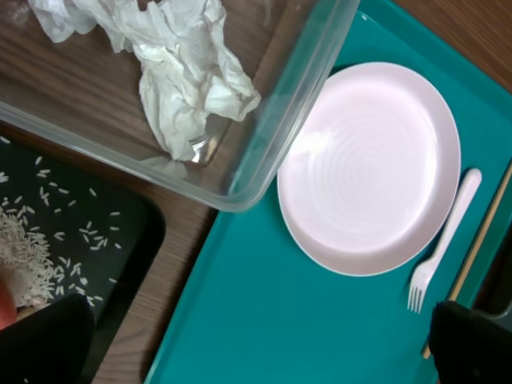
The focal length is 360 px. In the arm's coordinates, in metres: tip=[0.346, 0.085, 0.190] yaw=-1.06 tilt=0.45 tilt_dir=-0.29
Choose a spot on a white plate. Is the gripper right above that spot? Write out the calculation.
White plate: pixel (369, 172)
Where the gripper would land: (179, 194)
Offset right in the image: about 0.171 m
Offset up in the image: about 0.014 m
Image right, in the arm's axes = (cos(yaw), sin(yaw)) = (cos(-1.06), sin(-1.06)) = (0.489, -0.872)
Image up, in the arm's axes = (-sin(yaw), cos(yaw)) = (0.872, 0.489)
Move = offset right * image right + offset up * image up = 0.171 * (0.489, -0.872) + 0.014 * (0.872, 0.489) = (0.096, -0.142) m
Goal = tip + move = (0.346, 0.085) + (0.096, -0.142) = (0.442, -0.057) m
Length of the move = sqrt(0.096^2 + (-0.142)^2) = 0.171 m
Lined up (within 0.02 m)? 0.171 >= 0.02, so no
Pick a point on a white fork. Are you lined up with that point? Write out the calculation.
White fork: pixel (426, 270)
Where the gripper would land: (179, 194)
Offset right in the image: about 0.244 m
Offset up in the image: about -0.088 m
Image right, in the arm's axes = (cos(yaw), sin(yaw)) = (cos(-1.06), sin(-1.06)) = (0.489, -0.872)
Image up, in the arm's axes = (-sin(yaw), cos(yaw)) = (0.872, 0.489)
Move = offset right * image right + offset up * image up = 0.244 * (0.489, -0.872) + (-0.088) * (0.872, 0.489) = (0.043, -0.256) m
Goal = tip + move = (0.346, 0.085) + (0.043, -0.256) = (0.389, -0.171) m
Length of the move = sqrt(0.043^2 + (-0.256)^2) = 0.260 m
Lined up (within 0.02 m)? 0.260 >= 0.02, so no
